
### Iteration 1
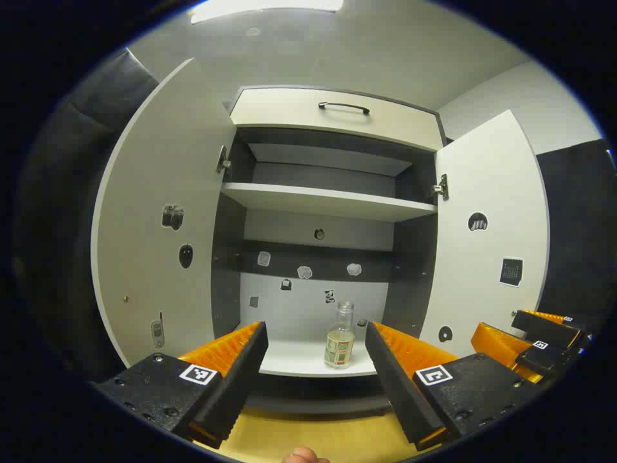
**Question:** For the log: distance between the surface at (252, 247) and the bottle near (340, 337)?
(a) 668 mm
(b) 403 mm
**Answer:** b

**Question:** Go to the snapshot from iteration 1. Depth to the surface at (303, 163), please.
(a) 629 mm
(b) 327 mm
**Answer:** a

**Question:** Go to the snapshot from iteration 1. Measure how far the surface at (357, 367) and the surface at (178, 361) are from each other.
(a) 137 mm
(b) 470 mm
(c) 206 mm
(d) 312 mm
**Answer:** b


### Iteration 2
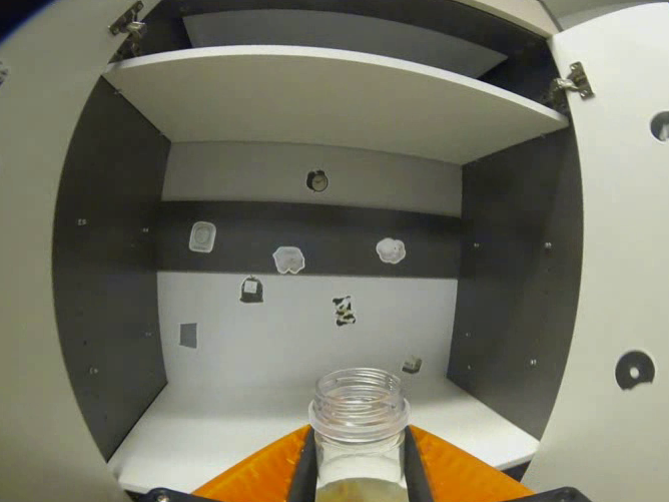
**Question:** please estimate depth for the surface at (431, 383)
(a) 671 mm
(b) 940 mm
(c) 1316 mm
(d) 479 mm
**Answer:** d

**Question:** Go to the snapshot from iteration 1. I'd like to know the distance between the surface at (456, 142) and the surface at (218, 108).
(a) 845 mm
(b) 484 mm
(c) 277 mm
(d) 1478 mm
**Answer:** b

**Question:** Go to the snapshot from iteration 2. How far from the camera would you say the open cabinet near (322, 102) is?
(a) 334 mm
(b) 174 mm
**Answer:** a

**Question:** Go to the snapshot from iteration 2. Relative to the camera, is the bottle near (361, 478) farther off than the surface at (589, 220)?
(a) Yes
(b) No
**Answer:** b

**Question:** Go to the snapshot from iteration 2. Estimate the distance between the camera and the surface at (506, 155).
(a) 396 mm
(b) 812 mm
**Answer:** a

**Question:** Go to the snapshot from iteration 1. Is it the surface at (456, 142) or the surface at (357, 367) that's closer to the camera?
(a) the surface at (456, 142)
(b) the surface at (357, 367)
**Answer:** a

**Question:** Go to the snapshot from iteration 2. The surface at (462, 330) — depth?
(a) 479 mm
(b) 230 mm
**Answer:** a

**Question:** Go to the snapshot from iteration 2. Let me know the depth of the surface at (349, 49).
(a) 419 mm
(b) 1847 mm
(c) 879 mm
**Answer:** a

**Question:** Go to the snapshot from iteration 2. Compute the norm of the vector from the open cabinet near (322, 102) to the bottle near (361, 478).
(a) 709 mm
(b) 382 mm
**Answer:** b

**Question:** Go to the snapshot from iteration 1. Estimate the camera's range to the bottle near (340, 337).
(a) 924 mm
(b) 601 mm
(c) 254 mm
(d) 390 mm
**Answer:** d

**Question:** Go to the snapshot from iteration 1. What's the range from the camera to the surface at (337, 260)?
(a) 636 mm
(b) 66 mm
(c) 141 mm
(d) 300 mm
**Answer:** a

